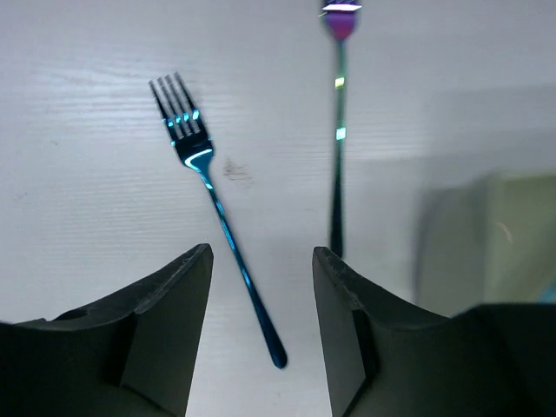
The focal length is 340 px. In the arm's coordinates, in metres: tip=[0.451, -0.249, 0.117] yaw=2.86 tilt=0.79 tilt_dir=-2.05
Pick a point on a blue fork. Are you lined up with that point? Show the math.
Blue fork: pixel (213, 200)
Going straight down, the gripper lands at: (242, 224)
Error right in the picture ≈ -0.020 m
Error up in the picture ≈ 0.017 m
Picture right, in the arm's axes = (cos(yaw), sin(yaw)) = (cos(2.86), sin(2.86)) = (-0.961, 0.278)
Picture up, in the arm's axes = (-sin(yaw), cos(yaw)) = (-0.278, -0.961)
Move = error right × picture right + error up × picture up = -0.020 × (-0.961, 0.278) + 0.017 × (-0.278, -0.961) = (0.014, -0.022) m
Target = tip + move = (0.451, -0.249) + (0.014, -0.022) = (0.465, -0.271) m
Distance to move = √(0.014² + (-0.022)²) = 0.026 m
Lined up (within 0.02 m)? 0.026 ≥ 0.02, so no
